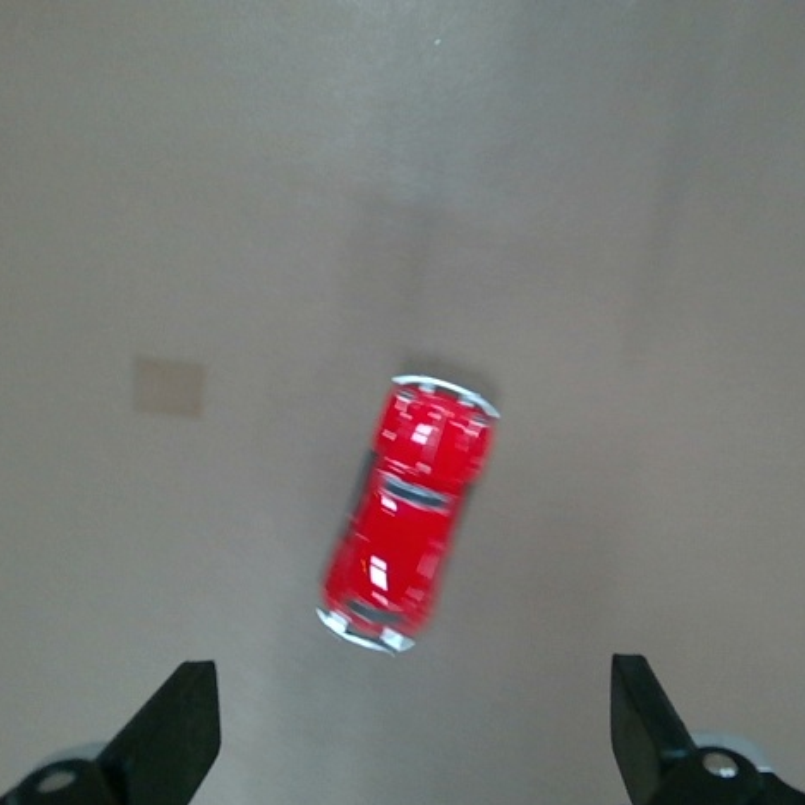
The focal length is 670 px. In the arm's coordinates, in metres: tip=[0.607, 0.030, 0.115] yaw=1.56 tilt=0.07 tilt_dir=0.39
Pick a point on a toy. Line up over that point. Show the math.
Toy: pixel (407, 517)
Spot straight below the gripper: (427, 540)
Gap right in the image ~ -0.008 m
Gap up in the image ~ 0.010 m
Image right, in the arm's axes = (cos(yaw), sin(yaw)) = (cos(1.56), sin(1.56)) = (0.011, 1.000)
Image up, in the arm's axes = (-sin(yaw), cos(yaw)) = (-1.000, 0.011)
Move = gap right * image right + gap up * image up = -0.008 * (0.011, 1.000) + 0.010 * (-1.000, 0.011) = (-0.010, -0.008) m
Target = tip + move = (0.607, 0.030) + (-0.010, -0.008) = (0.597, 0.022) m
Distance to move = sqrt((-0.010)**2 + (-0.008)**2) = 0.013 m
Already lined up (within 0.02 m)? 0.013 < 0.02, so yes
